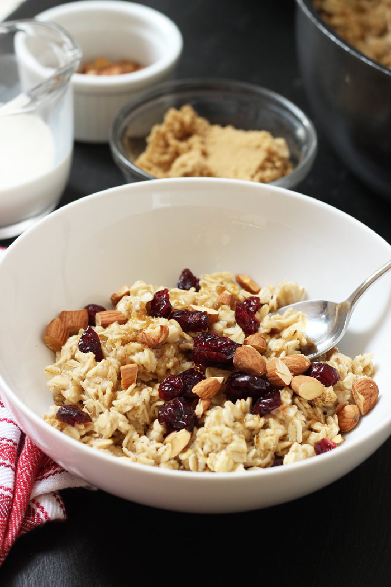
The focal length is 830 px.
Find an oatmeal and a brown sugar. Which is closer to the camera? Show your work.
Oatmeal: pixel (201, 377), depth ≈ 32.4 cm
Brown sugar: pixel (211, 150), depth ≈ 45.1 cm
Depths: 32.4 < 45.1
Closer to the camera: oatmeal
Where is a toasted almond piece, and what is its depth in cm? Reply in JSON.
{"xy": [365, 394], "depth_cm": 31.3}
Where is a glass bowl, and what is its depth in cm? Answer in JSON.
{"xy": [218, 113], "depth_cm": 48.0}
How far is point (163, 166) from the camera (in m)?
0.445
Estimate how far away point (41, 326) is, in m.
0.339
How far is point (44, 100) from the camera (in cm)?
40.3
